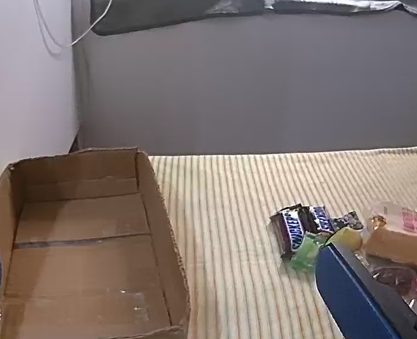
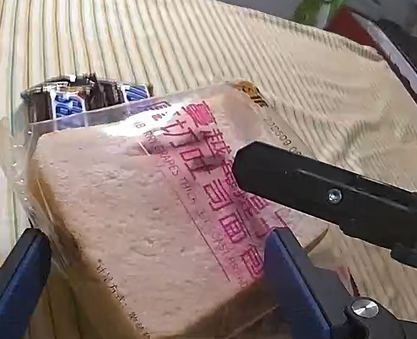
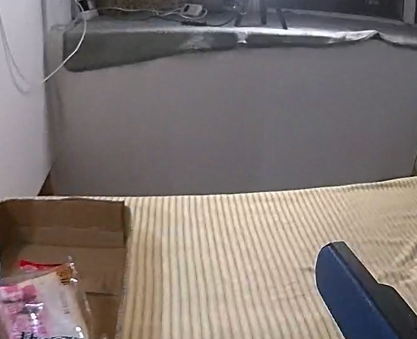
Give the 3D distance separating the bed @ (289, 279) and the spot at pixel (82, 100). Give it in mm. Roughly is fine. 668 mm.
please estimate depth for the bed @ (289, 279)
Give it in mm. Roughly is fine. 394 mm.
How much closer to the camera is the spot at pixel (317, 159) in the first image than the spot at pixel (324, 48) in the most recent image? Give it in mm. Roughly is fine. 342 mm.
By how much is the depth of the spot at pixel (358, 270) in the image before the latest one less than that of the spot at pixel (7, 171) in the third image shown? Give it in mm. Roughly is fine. 371 mm.
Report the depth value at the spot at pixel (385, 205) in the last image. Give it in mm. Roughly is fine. 524 mm.
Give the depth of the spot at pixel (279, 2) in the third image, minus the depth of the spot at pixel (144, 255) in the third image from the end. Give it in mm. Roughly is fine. 1161 mm.
